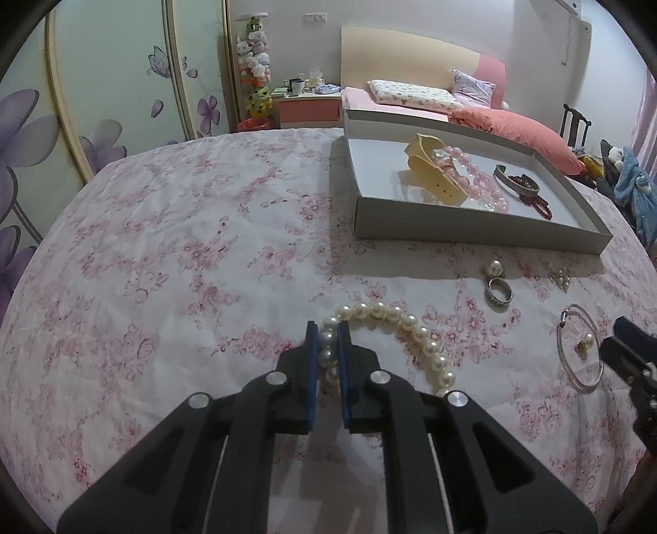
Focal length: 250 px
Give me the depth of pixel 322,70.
154.1 centimetres.
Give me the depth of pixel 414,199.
20.2 centimetres.
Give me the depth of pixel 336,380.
11.2 centimetres.
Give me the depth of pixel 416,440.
4.8 centimetres.
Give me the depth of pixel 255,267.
15.6 centimetres.
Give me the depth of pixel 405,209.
14.8 centimetres.
